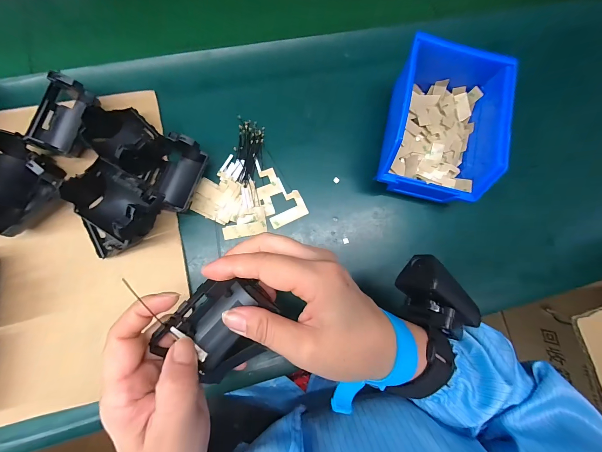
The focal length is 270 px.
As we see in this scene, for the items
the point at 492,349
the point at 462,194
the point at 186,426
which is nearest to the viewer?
the point at 186,426

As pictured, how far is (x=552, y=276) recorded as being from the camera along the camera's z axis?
0.304 metres

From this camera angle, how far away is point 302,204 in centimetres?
30.0

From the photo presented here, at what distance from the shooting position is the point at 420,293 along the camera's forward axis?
202 mm

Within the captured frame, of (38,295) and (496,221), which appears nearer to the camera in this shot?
(38,295)

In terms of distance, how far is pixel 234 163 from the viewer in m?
0.294

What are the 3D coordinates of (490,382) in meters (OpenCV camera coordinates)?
(0.133, 0.110, 0.190)

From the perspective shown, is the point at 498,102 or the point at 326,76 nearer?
the point at 498,102

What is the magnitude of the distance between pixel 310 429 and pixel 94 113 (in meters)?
0.341

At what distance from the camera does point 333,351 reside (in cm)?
14.8

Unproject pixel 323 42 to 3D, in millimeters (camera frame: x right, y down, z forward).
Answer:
(26, -222, 327)

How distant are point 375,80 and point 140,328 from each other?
1.104 ft

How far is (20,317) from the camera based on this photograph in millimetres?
257

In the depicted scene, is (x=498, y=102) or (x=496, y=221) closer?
(x=498, y=102)

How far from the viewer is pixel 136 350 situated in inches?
6.27

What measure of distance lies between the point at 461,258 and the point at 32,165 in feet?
1.475

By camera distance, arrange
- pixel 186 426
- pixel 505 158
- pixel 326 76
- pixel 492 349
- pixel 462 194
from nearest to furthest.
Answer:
pixel 186 426, pixel 492 349, pixel 505 158, pixel 462 194, pixel 326 76

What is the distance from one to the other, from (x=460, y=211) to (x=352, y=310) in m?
0.260

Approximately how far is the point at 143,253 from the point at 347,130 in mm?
258

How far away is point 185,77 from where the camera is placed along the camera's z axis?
0.306 meters

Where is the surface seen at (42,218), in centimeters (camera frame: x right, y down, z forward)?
(-25.5, -0.8, 26.8)

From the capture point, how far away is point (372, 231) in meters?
0.307
